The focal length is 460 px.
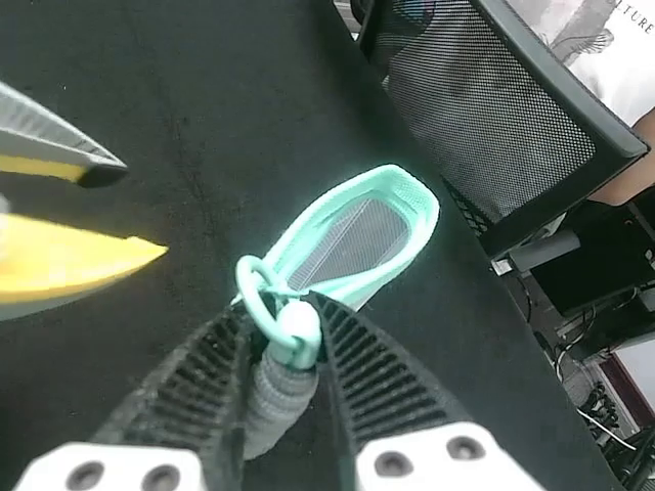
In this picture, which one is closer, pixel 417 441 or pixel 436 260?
pixel 417 441

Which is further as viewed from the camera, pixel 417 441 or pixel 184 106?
pixel 184 106

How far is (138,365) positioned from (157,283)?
6.1cm

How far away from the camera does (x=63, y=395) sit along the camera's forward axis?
28.4 cm

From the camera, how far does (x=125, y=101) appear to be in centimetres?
41.3

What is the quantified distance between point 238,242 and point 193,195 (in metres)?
0.056

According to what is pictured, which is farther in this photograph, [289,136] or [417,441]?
[289,136]

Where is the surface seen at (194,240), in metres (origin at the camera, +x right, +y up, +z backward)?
(-0.102, -0.002, -0.375)

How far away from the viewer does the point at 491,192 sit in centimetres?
71.5

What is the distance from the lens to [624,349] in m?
1.896

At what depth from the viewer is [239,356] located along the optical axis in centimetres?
10.4

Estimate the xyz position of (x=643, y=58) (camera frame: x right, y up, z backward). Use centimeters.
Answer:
(49.4, 27.7, -71.1)

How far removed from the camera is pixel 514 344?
506mm

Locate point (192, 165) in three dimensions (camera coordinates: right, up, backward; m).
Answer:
(-0.114, 0.065, -0.411)

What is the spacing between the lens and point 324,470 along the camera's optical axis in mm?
337

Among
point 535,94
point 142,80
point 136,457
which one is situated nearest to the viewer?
point 136,457

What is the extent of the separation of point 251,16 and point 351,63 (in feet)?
0.459

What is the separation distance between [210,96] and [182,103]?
3.3 centimetres

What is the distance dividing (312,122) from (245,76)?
0.286ft

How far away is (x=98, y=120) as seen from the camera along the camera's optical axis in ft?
1.283

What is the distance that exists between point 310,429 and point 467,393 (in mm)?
173

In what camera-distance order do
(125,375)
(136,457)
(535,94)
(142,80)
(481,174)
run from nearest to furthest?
(136,457) → (125,375) → (142,80) → (535,94) → (481,174)

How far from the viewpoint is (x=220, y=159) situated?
0.430 meters
